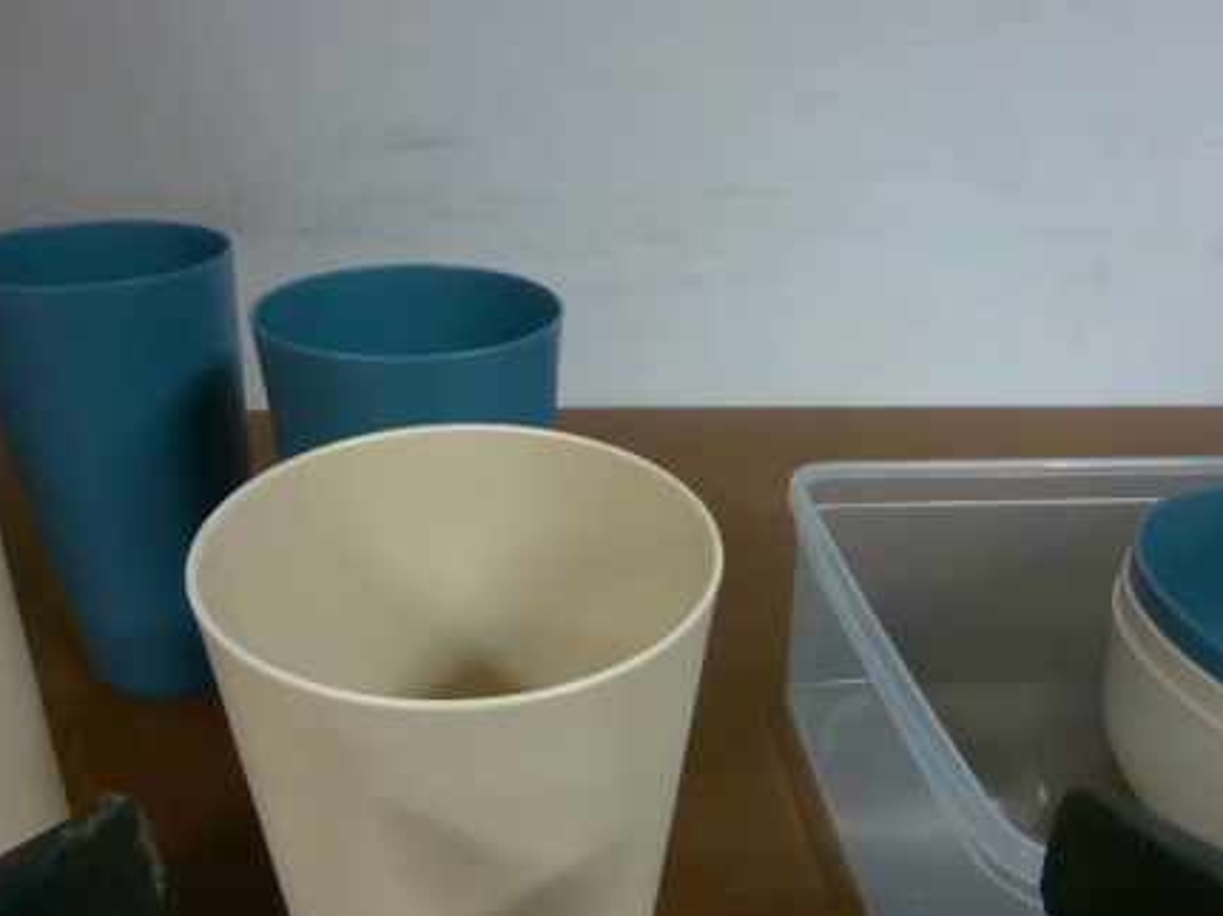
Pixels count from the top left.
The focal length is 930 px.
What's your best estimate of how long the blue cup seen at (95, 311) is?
Somewhere around 177 millimeters.
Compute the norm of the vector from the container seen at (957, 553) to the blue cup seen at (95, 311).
roughly 311 millimeters
